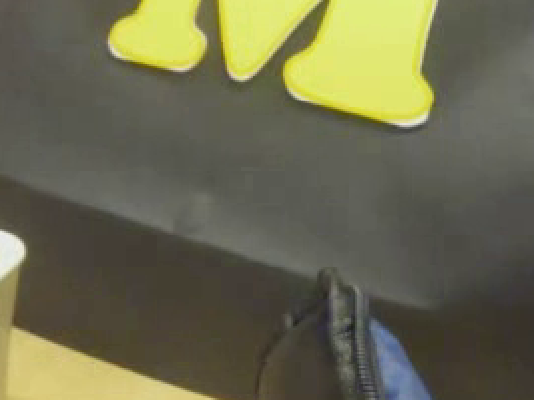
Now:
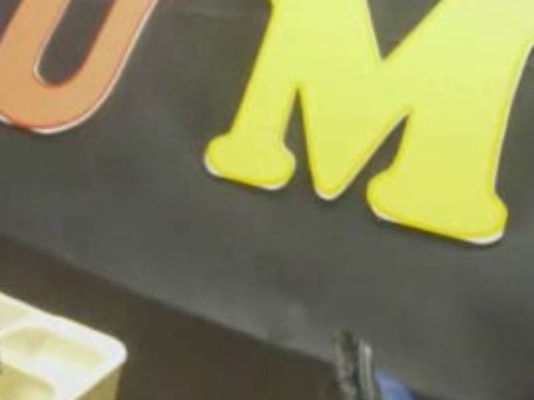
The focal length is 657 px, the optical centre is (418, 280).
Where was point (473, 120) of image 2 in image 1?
[400, 0]
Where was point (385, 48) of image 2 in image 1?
out of view
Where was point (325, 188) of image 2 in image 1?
[238, 68]
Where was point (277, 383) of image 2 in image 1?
[184, 281]
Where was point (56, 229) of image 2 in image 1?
out of view
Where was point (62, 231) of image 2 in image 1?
out of view
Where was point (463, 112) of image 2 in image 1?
out of view
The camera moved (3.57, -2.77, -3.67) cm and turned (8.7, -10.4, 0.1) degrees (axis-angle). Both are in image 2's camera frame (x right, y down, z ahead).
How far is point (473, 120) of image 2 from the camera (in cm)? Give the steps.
In image 1: (400, 0)
Lens distortion: too large to triangulate
Depth: about 67.9 cm
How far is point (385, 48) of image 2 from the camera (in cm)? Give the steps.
In image 1: out of view, so can't triangulate
Depth: about 70.2 cm
